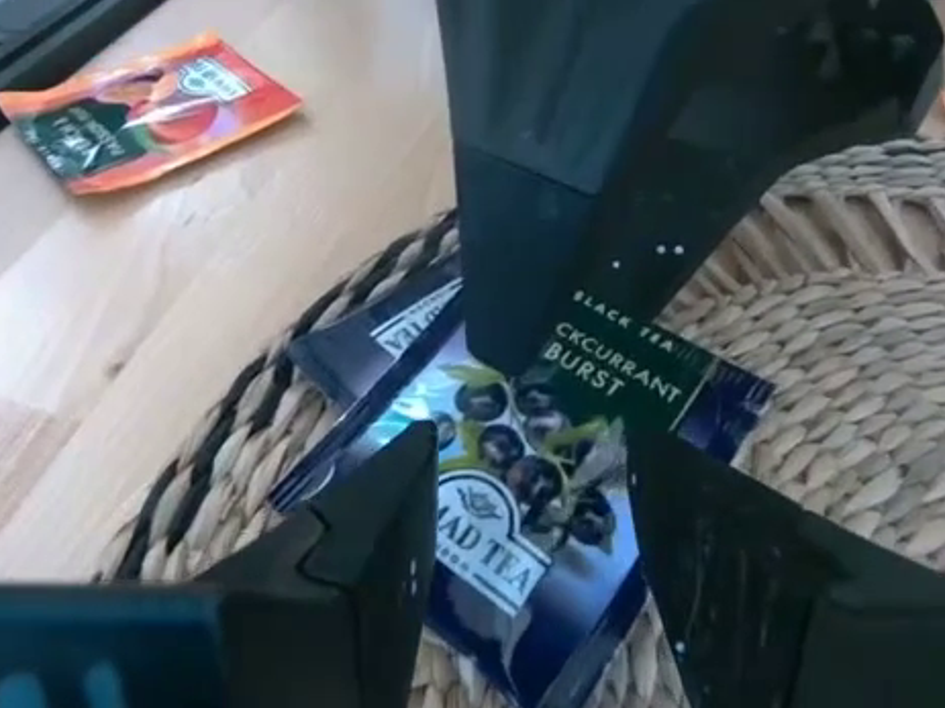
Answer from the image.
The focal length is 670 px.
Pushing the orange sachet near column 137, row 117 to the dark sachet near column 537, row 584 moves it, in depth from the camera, closer
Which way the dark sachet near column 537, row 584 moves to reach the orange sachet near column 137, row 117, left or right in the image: left.
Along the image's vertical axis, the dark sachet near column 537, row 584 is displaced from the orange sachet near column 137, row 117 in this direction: down.
